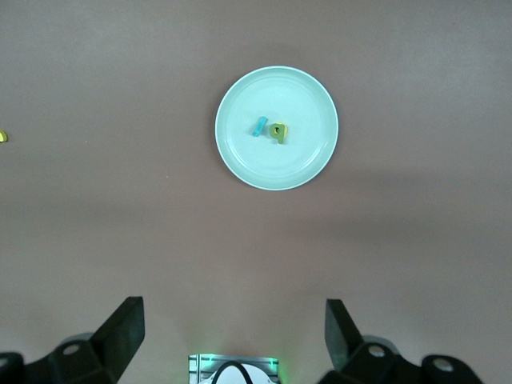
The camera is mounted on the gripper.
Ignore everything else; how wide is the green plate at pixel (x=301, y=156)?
Approx. 199 mm
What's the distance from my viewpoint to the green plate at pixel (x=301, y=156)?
Approx. 531 mm
